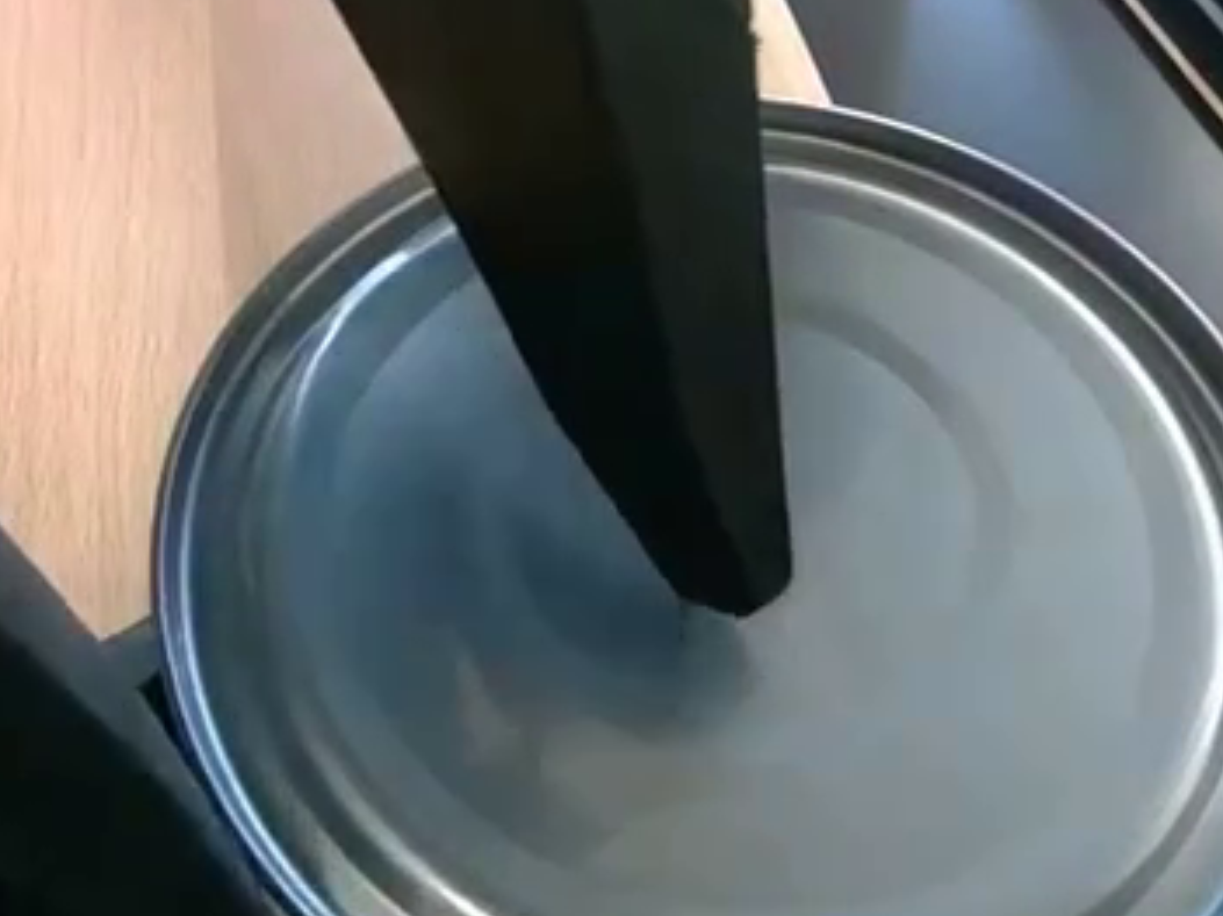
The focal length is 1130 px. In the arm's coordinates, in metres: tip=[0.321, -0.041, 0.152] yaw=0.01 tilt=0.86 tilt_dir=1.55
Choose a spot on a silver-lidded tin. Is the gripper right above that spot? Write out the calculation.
Silver-lidded tin: pixel (869, 834)
Where the gripper would land: (732, 648)
Error right in the image ≈ 0.005 m
Error up in the image ≈ -0.022 m
Image right, in the arm's axes = (cos(yaw), sin(yaw)) = (cos(0.01), sin(0.01)) = (1.000, 0.010)
Image up, in the arm's axes = (-sin(yaw), cos(yaw)) = (-0.010, 1.000)
Move = error right · image right + error up · image up = 0.005 · (1.000, 0.010) + (-0.022) · (-0.010, 1.000) = (0.005, -0.022) m
New position = tip + move = (0.321, -0.041) + (0.005, -0.022) = (0.326, -0.063) m
Distance to move = √(0.005² + (-0.022)²) = 0.023 m
Lined up (within 0.02 m)? 0.023 ≥ 0.02, so no
